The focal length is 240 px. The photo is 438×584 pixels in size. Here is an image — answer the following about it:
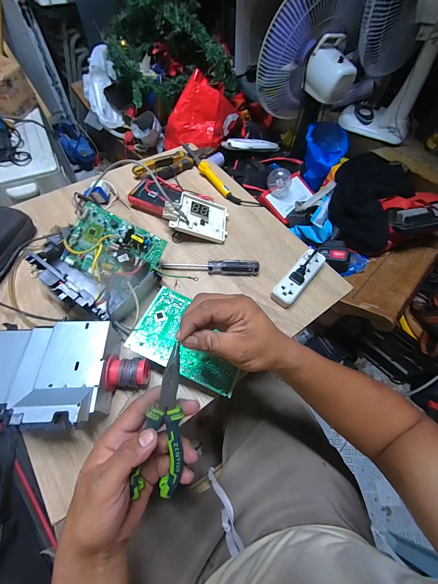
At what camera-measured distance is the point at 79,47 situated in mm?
1270

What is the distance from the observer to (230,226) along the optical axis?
21.89 inches

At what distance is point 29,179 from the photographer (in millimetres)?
901

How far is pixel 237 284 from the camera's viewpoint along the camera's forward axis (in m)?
0.49

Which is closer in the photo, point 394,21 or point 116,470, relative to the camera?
point 116,470

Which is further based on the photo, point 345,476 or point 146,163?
point 146,163

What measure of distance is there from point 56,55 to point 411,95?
1779mm

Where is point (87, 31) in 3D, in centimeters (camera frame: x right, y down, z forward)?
(-61.9, -122.1, 114.9)

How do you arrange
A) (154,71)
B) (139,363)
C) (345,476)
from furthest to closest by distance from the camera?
(154,71), (345,476), (139,363)

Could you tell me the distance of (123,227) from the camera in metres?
0.45

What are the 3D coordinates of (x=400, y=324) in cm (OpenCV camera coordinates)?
(71.2, 12.8, 95.9)

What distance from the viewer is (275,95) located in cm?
90.7

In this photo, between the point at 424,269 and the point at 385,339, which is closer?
the point at 424,269

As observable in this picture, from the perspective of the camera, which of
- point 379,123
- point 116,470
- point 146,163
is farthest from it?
point 379,123

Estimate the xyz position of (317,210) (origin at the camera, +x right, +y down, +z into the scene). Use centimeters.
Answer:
(34.6, -28.5, 85.8)

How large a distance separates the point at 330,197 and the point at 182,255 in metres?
0.66

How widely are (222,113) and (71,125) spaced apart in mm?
1137

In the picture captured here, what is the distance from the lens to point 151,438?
0.24 metres

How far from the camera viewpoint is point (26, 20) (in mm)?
1244

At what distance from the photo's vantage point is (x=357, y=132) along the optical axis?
38.11 inches

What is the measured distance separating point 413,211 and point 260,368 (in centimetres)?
85.8

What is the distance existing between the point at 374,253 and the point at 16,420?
102.5 cm

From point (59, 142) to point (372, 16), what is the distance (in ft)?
5.47
